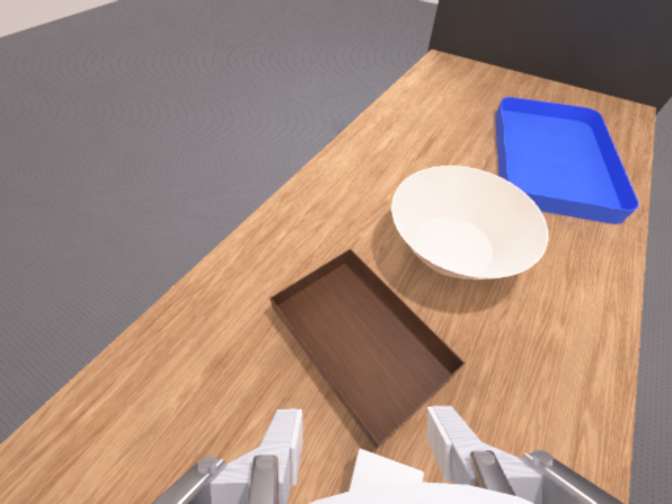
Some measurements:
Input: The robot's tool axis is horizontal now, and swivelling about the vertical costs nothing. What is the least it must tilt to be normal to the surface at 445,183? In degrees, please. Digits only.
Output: 32
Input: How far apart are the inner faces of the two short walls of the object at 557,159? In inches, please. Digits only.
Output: 13.5
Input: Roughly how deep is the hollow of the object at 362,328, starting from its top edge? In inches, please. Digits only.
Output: 1.1
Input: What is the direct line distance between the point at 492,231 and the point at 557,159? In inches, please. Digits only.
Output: 11.7
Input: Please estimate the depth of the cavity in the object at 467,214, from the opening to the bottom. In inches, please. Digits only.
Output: 2.9
